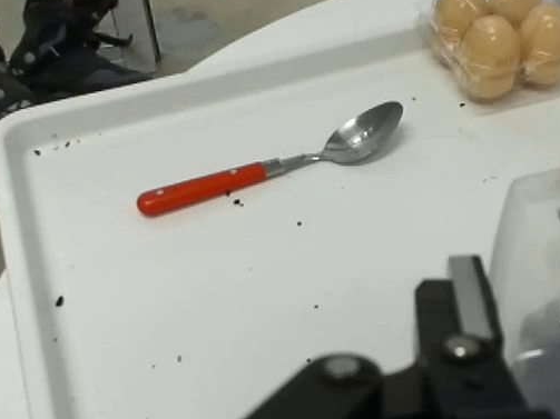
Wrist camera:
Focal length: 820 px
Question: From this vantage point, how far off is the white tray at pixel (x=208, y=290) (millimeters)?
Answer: 507 millimeters

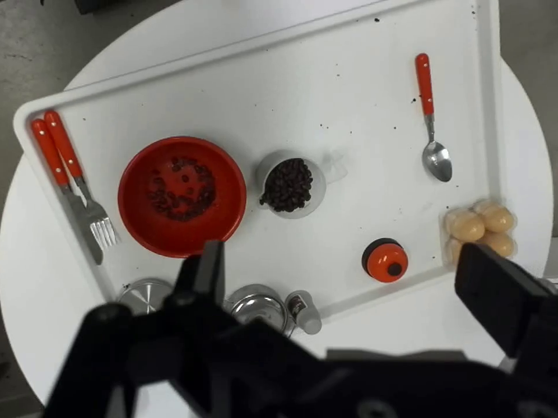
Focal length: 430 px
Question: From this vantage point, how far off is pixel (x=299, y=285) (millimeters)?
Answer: 687 millimeters

